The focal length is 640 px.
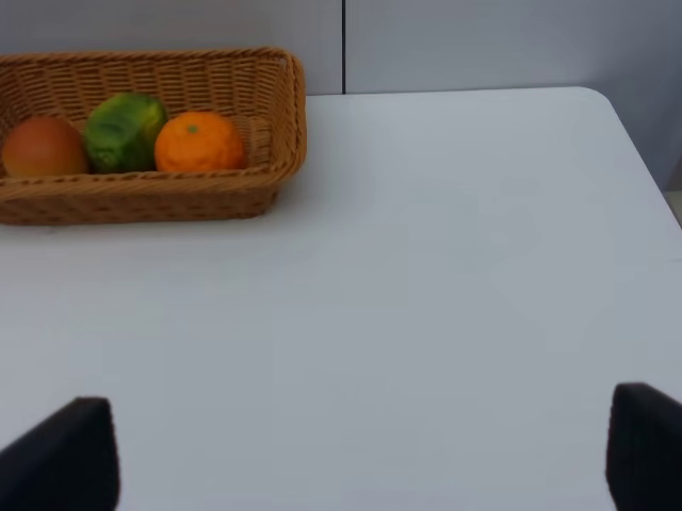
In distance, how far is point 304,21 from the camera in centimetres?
62.5

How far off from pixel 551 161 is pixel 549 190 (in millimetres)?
42

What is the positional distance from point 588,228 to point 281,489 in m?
0.322

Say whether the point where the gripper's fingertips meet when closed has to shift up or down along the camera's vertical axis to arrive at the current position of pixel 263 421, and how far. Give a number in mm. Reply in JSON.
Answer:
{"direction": "down", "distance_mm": 72}

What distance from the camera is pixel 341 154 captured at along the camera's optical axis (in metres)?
0.608

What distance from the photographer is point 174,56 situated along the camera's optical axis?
2.031 feet

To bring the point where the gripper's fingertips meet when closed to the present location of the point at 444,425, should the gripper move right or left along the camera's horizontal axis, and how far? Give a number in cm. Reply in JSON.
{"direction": "right", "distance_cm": 6.1}

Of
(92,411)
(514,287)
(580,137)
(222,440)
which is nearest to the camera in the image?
(92,411)

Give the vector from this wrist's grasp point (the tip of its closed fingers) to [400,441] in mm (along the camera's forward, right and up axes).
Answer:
(277, 33, -81)

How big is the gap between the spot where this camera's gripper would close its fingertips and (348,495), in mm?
275

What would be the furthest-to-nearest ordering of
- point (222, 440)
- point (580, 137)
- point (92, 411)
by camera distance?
point (580, 137) → point (222, 440) → point (92, 411)

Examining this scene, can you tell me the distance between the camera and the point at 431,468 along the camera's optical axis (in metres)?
0.384

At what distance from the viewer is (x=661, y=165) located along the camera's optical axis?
0.768 metres

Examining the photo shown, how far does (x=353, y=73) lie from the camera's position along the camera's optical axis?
668 millimetres

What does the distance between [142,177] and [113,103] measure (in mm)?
96

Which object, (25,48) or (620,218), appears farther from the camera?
(25,48)

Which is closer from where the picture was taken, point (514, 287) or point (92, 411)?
point (92, 411)

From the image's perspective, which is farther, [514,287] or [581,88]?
[581,88]

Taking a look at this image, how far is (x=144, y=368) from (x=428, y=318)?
202mm

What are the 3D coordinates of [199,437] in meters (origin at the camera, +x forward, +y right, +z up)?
(0.403, -0.087, -0.111)

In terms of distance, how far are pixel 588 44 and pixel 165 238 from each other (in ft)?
1.501

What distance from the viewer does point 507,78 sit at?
0.677m

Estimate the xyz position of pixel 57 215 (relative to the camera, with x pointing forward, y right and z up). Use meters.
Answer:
(0.524, -0.228, 0.036)

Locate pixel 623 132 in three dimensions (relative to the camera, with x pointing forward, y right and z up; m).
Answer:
(0.619, 0.272, 0.122)

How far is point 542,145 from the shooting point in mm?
608

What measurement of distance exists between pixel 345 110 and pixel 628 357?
367 mm

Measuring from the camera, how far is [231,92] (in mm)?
638
